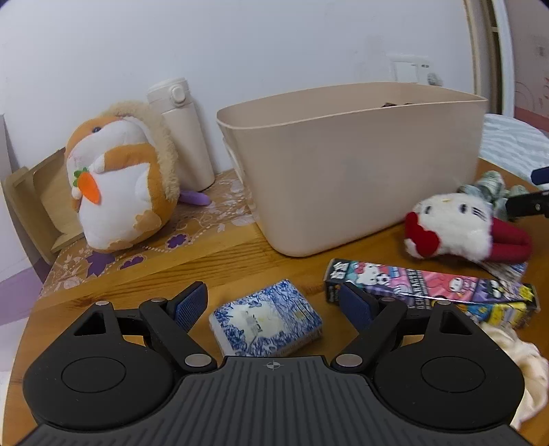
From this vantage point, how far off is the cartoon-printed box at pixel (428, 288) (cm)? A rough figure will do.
Estimated at 14 cm.

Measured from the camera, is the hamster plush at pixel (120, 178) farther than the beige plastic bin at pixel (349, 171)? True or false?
True.

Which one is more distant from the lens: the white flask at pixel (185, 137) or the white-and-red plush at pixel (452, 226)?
The more distant is the white flask.

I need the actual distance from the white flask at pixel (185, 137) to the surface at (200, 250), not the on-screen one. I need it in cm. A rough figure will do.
18 cm

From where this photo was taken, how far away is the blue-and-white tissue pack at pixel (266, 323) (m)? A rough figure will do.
It's about 0.15 m away.

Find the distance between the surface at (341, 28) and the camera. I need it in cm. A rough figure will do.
Depth: 37 cm.

